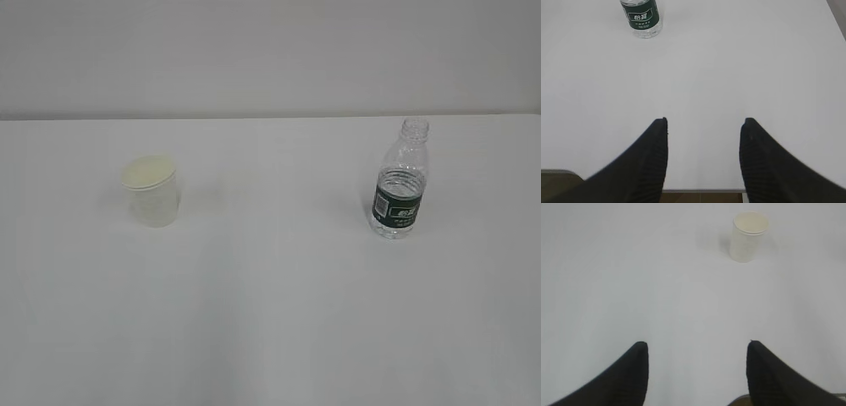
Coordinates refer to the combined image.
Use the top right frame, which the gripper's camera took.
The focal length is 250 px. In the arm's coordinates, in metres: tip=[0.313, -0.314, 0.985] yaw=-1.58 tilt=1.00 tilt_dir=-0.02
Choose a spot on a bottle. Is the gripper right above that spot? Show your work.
Bottle: at (638, 5)
Spot straight below the gripper: (697, 194)
Gap right in the image ≈ -0.096 m
Gap up in the image ≈ 0.281 m
Image right, in the arm's axes = (cos(yaw), sin(yaw)) = (cos(-1.58), sin(-1.58)) = (-0.009, -1.000)
Image up, in the arm's axes = (-sin(yaw), cos(yaw)) = (1.000, -0.009)
Move = gap right × image right + gap up × image up = -0.096 × (-0.009, -1.000) + 0.281 × (1.000, -0.009) = (0.282, 0.093) m
Target = tip + move = (0.313, -0.314) + (0.282, 0.093) = (0.595, -0.221) m
Length of the move = √(0.282² + 0.093²) = 0.297 m
Lined up (within 0.02 m)? 0.297 ≥ 0.02, so no
